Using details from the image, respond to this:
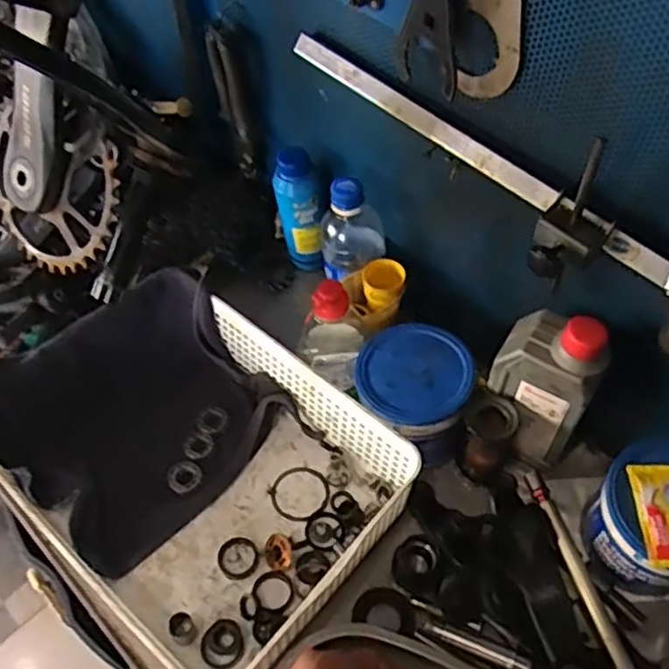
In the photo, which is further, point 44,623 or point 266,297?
point 44,623

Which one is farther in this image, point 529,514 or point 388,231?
point 388,231

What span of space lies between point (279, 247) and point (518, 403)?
1.119 feet

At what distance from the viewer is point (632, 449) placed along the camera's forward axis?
55.8cm

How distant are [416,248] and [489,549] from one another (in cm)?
29.2

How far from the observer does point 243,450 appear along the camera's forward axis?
25.94 inches

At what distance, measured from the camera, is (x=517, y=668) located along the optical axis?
1.745 feet

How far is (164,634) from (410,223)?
421 mm

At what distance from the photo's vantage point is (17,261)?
2.322ft

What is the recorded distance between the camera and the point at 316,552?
1.968ft

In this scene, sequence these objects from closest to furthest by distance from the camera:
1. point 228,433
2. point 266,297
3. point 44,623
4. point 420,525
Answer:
point 420,525
point 228,433
point 266,297
point 44,623

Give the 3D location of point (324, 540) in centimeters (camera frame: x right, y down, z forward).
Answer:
(-0.9, 17.9, 60.6)

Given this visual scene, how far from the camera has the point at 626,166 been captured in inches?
18.54

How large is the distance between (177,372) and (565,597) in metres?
0.41

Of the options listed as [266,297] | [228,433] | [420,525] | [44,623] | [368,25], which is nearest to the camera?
[368,25]

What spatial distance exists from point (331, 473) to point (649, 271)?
0.33m

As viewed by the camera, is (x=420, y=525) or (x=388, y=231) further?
(x=388, y=231)

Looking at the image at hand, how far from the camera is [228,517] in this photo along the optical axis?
0.63 metres

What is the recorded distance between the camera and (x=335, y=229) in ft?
2.23

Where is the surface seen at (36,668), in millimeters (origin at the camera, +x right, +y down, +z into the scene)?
(-573, 643, 1352)

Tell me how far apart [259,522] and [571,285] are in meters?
0.34

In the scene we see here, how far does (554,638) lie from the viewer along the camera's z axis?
0.55 m

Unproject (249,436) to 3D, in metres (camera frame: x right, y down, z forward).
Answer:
(-0.080, 0.096, 0.662)
